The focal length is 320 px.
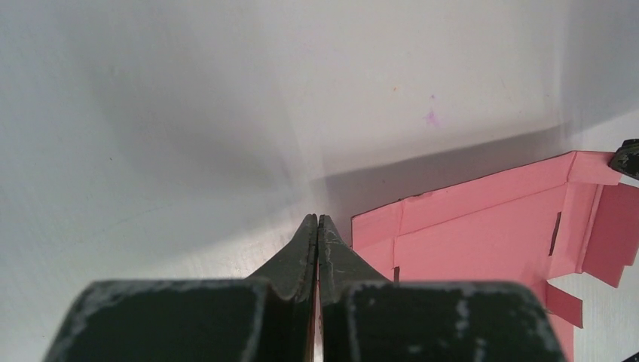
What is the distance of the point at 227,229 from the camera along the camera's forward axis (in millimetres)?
159

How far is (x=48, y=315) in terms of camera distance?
14.3cm

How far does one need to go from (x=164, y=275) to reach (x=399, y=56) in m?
0.160

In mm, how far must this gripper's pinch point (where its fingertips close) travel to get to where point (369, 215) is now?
31

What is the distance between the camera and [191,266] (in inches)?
6.20

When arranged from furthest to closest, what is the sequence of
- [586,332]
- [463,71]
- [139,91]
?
[586,332]
[463,71]
[139,91]

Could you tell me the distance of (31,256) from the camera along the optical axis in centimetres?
13.7

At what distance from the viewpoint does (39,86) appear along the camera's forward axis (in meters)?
0.126

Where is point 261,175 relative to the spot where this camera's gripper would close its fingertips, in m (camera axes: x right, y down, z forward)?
(-0.028, -0.021, 0.009)

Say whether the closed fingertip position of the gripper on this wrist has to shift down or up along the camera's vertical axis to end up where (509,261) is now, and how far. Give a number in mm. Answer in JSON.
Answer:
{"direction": "down", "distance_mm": 36}

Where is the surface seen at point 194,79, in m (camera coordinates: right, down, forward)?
(-0.055, -0.045, 0.141)

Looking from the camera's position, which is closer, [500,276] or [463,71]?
[463,71]

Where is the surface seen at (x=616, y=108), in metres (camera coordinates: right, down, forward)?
(0.202, -0.051, 0.220)

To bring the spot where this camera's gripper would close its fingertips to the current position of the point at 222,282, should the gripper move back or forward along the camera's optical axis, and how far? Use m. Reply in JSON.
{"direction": "back", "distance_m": 0.115}

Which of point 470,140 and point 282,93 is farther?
point 470,140

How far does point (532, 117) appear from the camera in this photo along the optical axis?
0.200m

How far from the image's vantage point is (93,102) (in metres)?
0.132

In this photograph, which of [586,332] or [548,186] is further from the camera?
[586,332]

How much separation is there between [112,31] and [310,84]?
0.084 m

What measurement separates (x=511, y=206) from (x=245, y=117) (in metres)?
0.170

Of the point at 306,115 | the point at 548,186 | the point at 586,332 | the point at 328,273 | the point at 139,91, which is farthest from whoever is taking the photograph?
the point at 586,332

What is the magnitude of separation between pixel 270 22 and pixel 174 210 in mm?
97

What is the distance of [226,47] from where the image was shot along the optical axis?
0.142 m

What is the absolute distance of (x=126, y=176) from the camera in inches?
5.56

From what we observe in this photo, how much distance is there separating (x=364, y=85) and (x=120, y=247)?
140 millimetres

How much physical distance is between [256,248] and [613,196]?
228mm

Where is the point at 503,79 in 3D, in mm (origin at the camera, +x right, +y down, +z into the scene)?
(107, -60, 188)
